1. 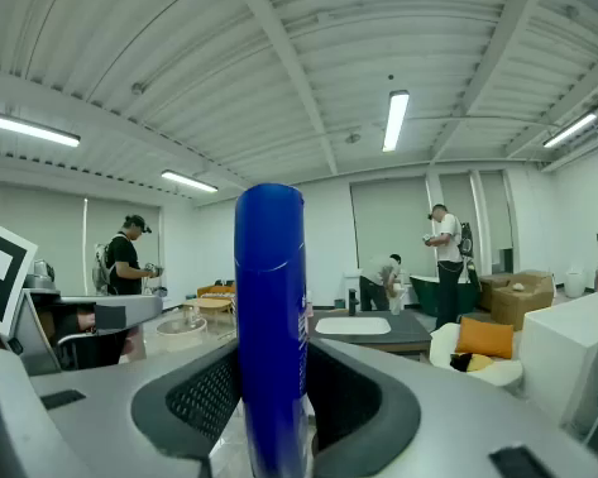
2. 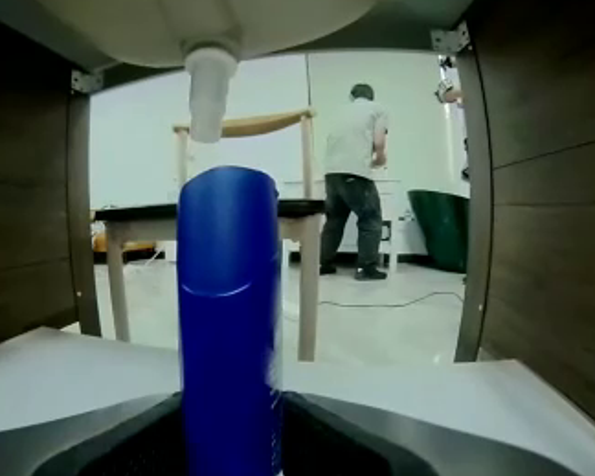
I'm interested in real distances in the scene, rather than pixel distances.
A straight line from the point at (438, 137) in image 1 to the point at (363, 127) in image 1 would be 1.34 metres long.
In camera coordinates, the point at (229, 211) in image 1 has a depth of 4.30 metres.
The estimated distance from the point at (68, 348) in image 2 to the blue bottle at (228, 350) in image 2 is 0.37 metres.
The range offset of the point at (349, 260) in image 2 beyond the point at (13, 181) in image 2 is 2.11 metres.
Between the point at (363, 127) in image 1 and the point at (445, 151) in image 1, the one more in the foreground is the point at (363, 127) in image 1.
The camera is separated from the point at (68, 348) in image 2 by 0.27 metres.
